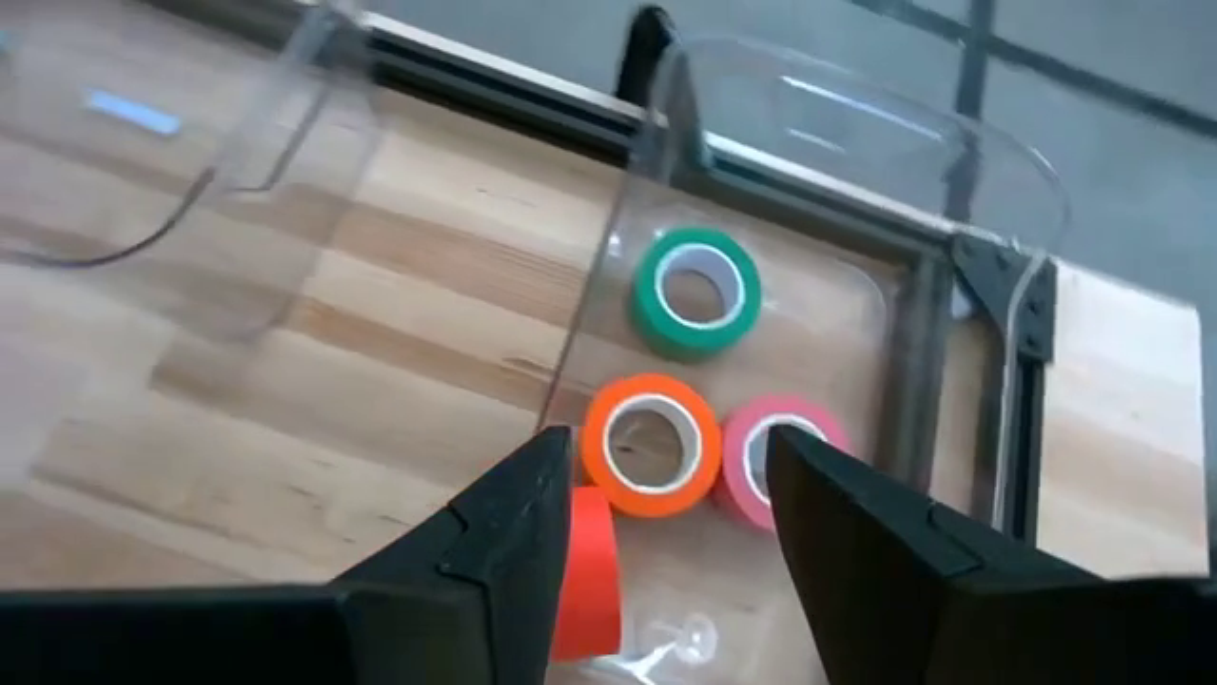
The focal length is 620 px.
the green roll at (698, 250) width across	0.061m
